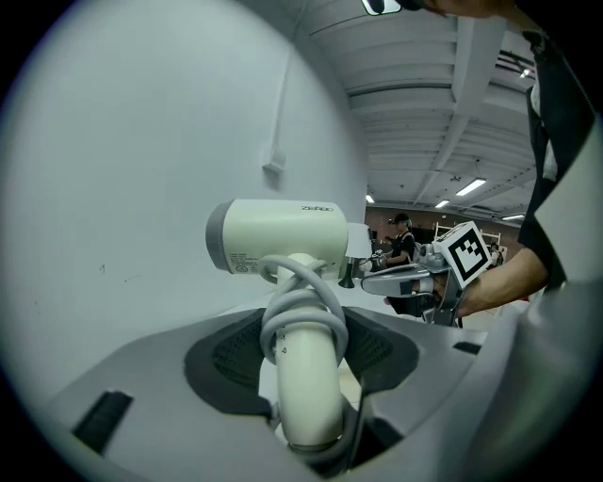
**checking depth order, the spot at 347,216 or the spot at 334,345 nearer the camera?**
the spot at 334,345

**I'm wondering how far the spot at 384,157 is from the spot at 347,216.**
81.6in

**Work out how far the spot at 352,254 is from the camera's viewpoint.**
26.1in

